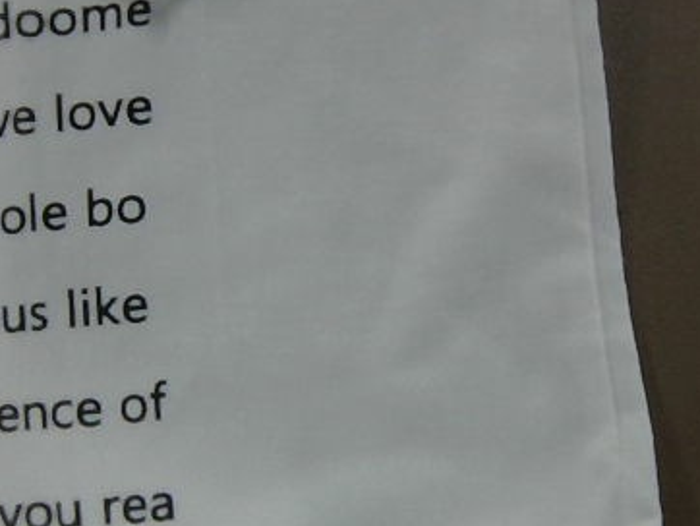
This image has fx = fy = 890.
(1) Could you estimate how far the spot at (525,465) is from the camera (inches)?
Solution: around 7.4 inches
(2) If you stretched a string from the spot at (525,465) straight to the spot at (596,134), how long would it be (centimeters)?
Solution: around 7.3 centimeters
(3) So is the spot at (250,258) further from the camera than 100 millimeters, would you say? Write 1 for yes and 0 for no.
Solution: 1
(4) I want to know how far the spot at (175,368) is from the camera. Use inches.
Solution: around 8.0 inches
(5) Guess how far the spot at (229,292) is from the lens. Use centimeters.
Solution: around 20.2 centimeters
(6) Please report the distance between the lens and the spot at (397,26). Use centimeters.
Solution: around 20.0 centimeters
